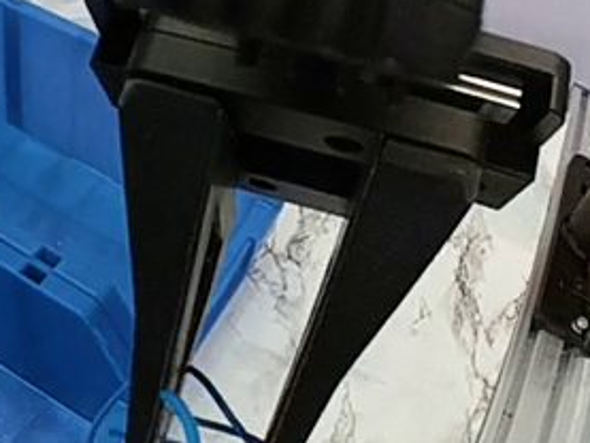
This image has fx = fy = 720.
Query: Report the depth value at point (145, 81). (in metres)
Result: 0.132 metres
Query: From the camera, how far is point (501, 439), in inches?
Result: 17.1 inches
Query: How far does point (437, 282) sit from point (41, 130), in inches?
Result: 11.6 inches
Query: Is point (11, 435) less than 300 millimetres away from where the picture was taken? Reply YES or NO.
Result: NO
